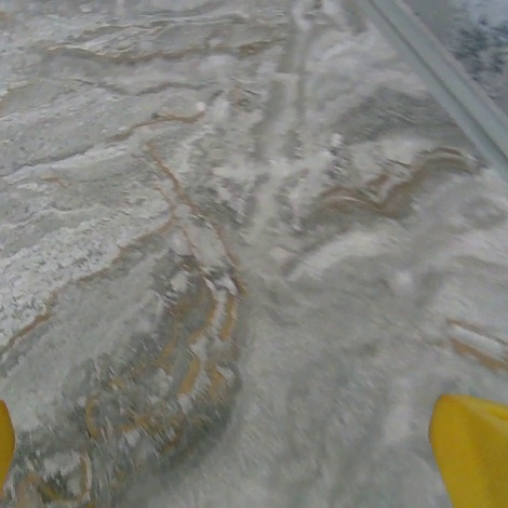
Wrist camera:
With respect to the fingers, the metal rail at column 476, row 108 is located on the right.
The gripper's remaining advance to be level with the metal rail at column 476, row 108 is 14 cm.
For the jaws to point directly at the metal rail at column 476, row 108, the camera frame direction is up.
